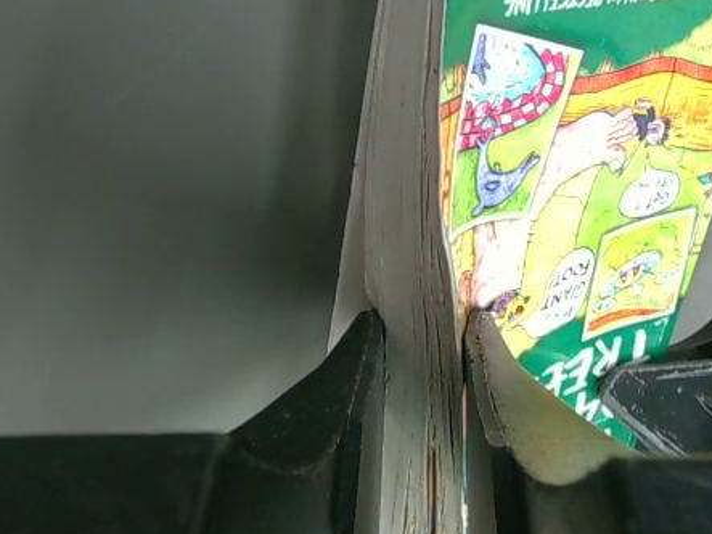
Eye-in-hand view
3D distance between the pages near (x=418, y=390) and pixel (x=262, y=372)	4cm
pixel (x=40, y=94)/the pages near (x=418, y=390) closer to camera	Pixel (x=40, y=94)
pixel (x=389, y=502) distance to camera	13cm
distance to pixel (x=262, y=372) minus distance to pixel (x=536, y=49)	2cm
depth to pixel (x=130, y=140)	10cm
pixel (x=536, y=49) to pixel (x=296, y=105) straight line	5cm
